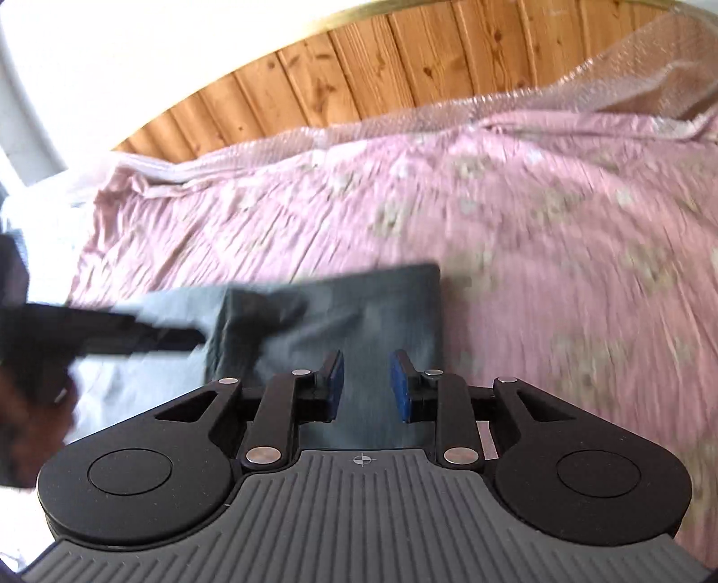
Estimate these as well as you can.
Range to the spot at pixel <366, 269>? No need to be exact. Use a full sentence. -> From where the picture was taken, the spot at pixel <366, 269> is about 0.34 meters away.
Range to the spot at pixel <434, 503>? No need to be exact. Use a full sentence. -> From where the picture was taken, the spot at pixel <434, 503> is about 0.05 meters away.
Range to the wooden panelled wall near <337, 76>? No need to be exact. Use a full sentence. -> From where the picture was taken, the wooden panelled wall near <337, 76> is about 0.42 meters away.
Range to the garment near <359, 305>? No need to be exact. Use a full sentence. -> From where the picture was taken, the garment near <359, 305> is about 0.29 meters away.
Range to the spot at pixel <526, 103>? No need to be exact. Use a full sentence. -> From where the picture was taken, the spot at pixel <526, 103> is about 0.37 meters away.
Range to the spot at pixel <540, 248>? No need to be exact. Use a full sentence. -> From where the picture was taken, the spot at pixel <540, 248> is about 0.29 meters away.
